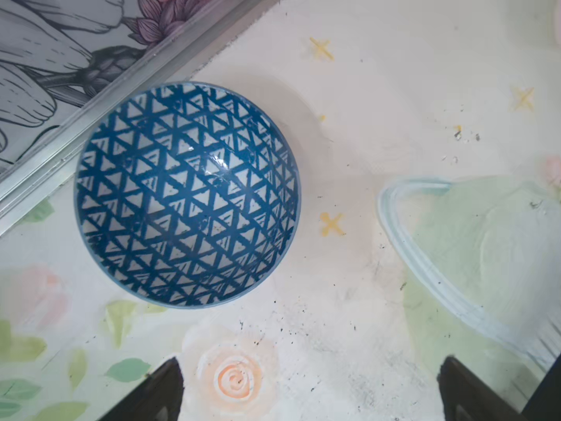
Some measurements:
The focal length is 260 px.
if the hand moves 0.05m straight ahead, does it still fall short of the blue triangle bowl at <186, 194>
Yep.
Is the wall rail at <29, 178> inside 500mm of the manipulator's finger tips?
Yep.
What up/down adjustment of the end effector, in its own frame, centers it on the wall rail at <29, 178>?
0.024m up.
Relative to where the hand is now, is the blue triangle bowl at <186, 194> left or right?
Left.
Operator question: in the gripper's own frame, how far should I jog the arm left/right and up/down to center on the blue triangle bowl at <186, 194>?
0.087m to the left, 0.022m up.
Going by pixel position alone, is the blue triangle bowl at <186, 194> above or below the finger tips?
Above.
